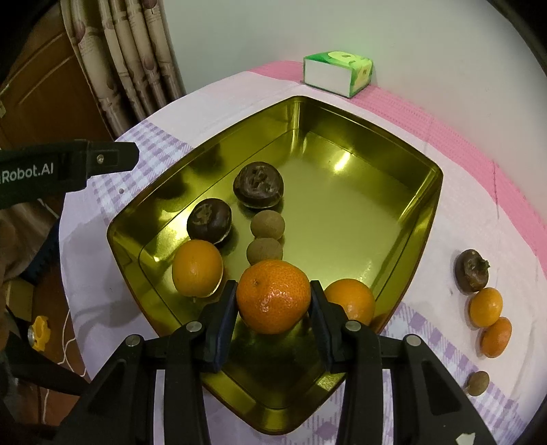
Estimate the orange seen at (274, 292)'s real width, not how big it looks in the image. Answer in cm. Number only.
3.7

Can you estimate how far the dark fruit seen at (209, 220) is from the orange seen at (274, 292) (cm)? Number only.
7.9

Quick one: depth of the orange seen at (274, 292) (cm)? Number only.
9.4

